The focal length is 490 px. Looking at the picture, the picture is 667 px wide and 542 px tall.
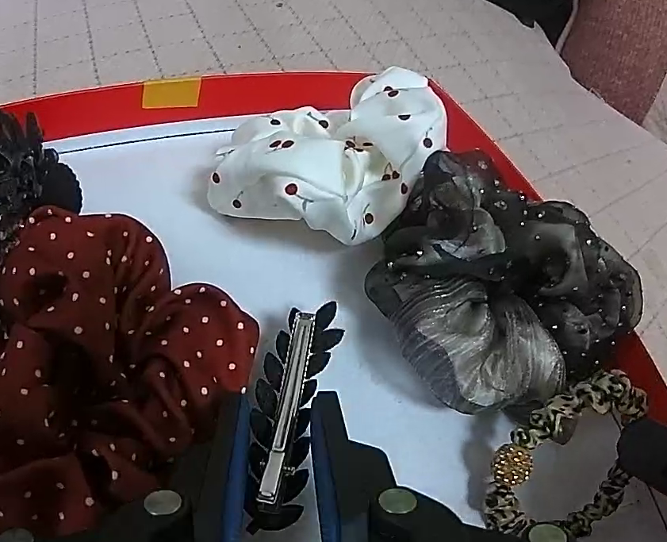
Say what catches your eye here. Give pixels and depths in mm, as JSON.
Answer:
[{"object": "grey scrunchie", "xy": [500, 291], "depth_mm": 148}, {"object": "red scrunchie", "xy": [63, 370], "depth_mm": 91}, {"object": "leaf clip", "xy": [295, 378], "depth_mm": 125}]

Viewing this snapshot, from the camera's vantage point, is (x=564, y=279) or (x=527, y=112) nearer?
(x=564, y=279)

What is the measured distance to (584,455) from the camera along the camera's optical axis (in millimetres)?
159

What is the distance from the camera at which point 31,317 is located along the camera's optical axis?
0.302 ft

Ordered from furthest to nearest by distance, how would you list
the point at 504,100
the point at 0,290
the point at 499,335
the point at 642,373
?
the point at 504,100 > the point at 642,373 > the point at 499,335 > the point at 0,290

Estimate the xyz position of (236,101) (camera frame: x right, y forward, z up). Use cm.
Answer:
(-4.2, 20.4, 7.5)

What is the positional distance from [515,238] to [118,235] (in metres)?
0.119

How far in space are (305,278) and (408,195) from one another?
0.046 m

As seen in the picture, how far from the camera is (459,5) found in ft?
1.271

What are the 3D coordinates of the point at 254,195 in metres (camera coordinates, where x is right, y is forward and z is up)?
(-0.024, 0.148, 0.023)

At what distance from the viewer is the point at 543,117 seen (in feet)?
1.070

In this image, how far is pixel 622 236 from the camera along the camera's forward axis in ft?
0.883

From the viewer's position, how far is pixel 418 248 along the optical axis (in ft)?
0.483

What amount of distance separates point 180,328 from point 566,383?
12.2cm

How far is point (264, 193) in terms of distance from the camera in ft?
0.473

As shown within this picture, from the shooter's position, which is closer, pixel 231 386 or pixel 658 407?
pixel 231 386

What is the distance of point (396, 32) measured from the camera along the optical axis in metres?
0.326

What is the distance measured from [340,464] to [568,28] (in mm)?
544
